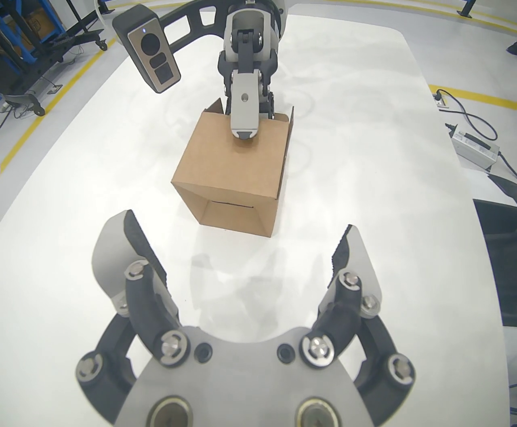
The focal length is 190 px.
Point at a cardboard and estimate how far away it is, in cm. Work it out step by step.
Pixel: (228, 180)
Edges: (183, 155), (283, 173)
Span in pixels = √((283 - 183)² + (173 - 155)²) = 102 px
Real span ≈ 8.2 cm
Depth = focal length × real span / span in pixels = 190 × 8.2 / 102 = 15.3 cm
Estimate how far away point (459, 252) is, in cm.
19.0
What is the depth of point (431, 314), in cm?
16.6
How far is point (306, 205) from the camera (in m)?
0.223
